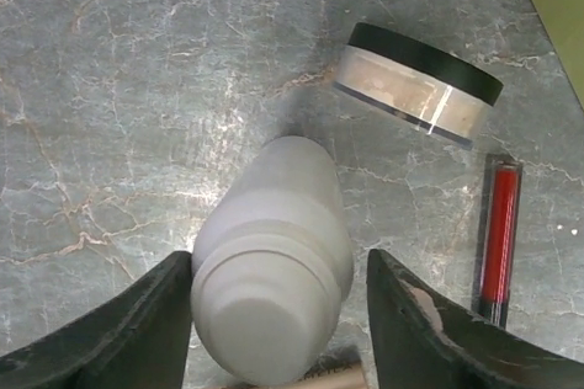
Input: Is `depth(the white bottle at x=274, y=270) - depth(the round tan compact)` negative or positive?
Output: negative
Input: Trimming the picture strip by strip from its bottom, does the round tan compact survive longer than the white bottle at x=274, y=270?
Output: yes
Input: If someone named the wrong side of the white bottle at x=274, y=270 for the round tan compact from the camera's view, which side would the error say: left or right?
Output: left
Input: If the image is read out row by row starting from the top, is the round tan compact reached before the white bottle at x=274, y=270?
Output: yes
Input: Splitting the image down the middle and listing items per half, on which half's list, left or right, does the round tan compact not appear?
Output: left
